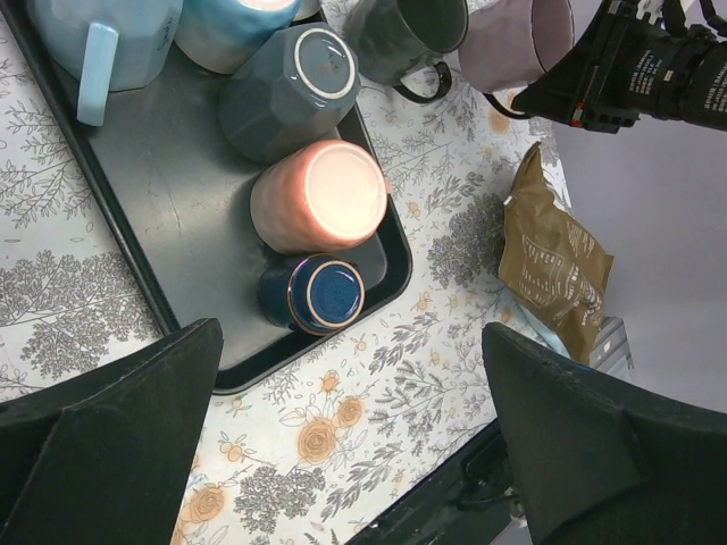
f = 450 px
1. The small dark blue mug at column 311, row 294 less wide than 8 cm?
yes
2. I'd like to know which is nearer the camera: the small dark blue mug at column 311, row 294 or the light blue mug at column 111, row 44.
light blue mug
